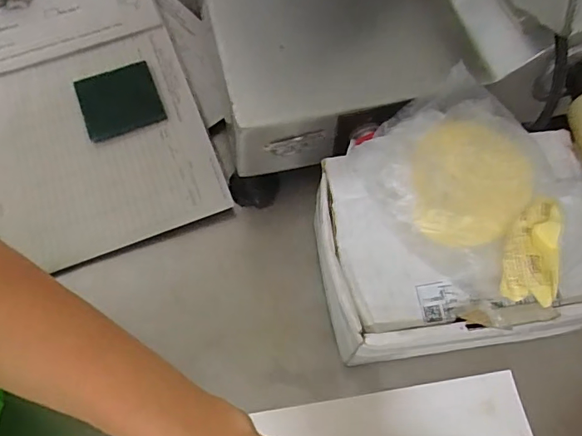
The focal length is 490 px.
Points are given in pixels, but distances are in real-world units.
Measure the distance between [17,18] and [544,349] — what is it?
2.021 feet

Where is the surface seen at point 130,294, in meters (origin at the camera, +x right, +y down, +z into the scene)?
(-0.136, 0.065, 0.415)

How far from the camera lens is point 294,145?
0.392 meters

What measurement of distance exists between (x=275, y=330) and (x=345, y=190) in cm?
13.4

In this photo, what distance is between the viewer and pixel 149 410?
9.90 inches

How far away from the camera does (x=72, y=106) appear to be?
18.88 inches

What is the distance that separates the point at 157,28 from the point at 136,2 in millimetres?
51

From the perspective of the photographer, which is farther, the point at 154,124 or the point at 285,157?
the point at 154,124

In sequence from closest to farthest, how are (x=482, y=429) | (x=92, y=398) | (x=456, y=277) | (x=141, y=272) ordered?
(x=92, y=398)
(x=456, y=277)
(x=482, y=429)
(x=141, y=272)

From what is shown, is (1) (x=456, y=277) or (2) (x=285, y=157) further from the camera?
(2) (x=285, y=157)

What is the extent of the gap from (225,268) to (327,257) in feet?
0.407

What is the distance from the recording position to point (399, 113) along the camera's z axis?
35.9 centimetres

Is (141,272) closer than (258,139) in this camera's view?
No

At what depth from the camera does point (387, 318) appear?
329 millimetres

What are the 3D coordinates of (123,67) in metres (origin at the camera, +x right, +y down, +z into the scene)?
(-0.171, -0.153, 0.497)

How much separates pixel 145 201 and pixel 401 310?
0.245 metres

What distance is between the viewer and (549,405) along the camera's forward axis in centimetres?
38.3

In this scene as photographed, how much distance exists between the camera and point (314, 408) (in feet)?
1.214

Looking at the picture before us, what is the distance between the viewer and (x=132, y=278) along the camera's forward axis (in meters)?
0.423

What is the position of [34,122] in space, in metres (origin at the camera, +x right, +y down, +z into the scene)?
(-0.253, -0.094, 0.481)

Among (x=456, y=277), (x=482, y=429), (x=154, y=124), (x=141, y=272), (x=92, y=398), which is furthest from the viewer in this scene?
(x=154, y=124)

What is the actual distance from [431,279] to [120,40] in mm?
411

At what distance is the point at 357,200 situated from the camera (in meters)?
0.360
